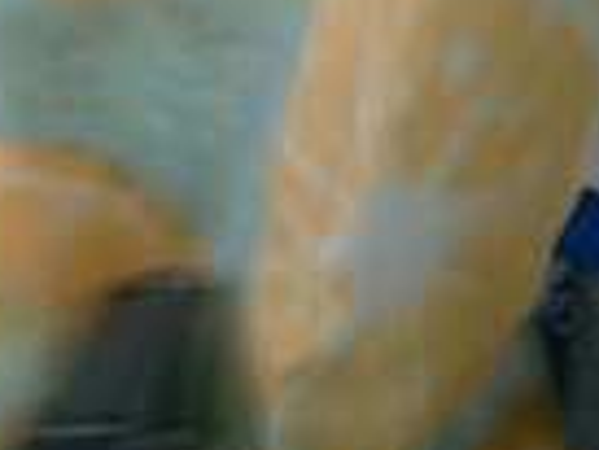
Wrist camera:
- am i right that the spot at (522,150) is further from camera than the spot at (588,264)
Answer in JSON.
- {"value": false}
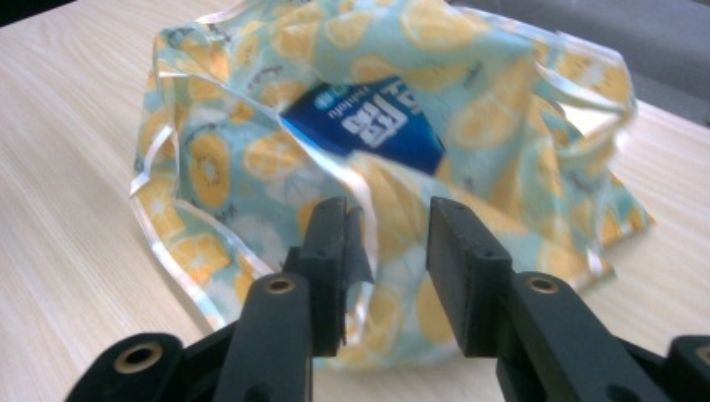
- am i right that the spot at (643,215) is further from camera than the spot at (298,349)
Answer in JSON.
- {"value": true}
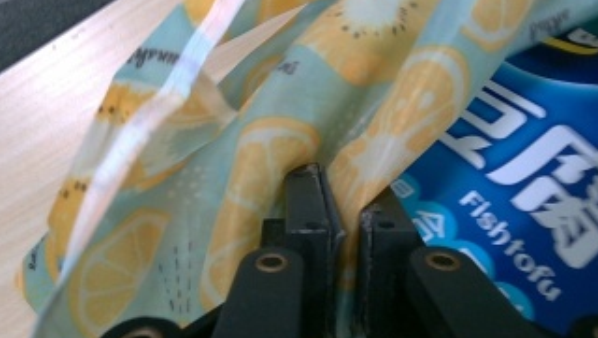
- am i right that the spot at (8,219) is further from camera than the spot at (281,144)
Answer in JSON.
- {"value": true}
